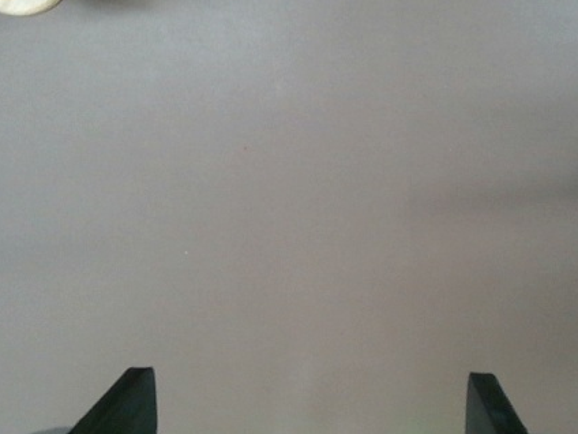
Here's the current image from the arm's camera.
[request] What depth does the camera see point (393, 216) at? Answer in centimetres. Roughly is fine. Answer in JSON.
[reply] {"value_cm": 62}
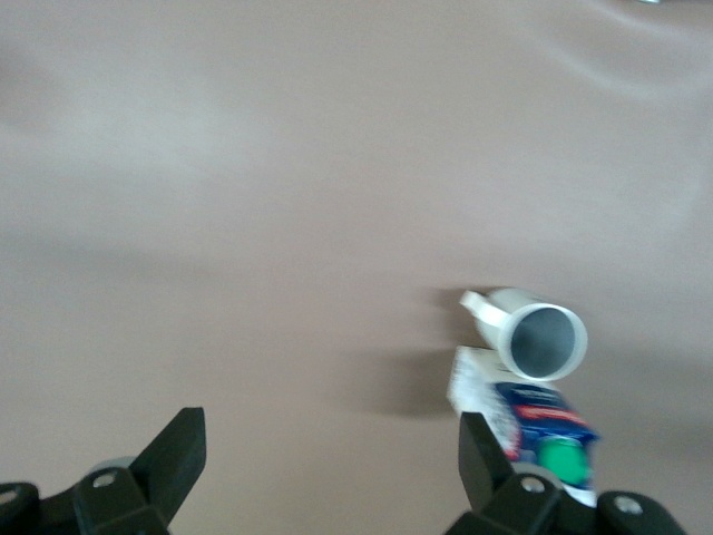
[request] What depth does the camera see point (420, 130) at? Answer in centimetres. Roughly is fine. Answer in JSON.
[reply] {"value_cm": 49}
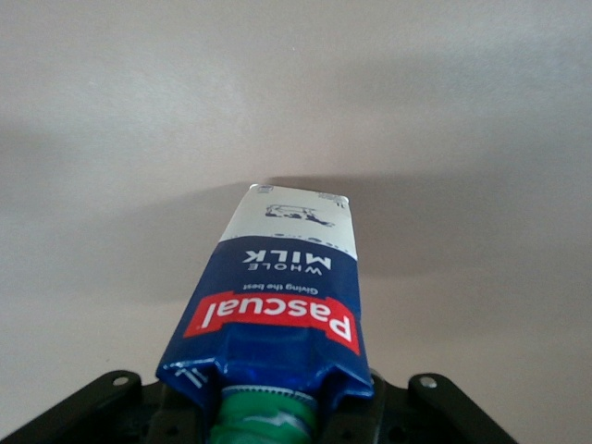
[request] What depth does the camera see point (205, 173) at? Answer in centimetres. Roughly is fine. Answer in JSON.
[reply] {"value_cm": 29}
